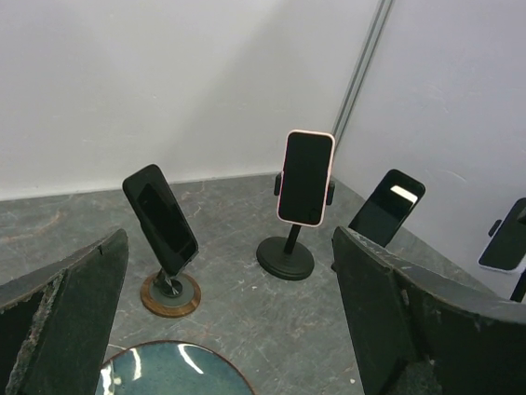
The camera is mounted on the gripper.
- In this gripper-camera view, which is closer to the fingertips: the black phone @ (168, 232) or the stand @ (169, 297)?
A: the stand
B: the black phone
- B
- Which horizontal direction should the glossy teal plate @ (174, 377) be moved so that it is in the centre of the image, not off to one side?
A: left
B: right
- B
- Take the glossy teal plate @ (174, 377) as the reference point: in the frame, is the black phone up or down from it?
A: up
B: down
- A
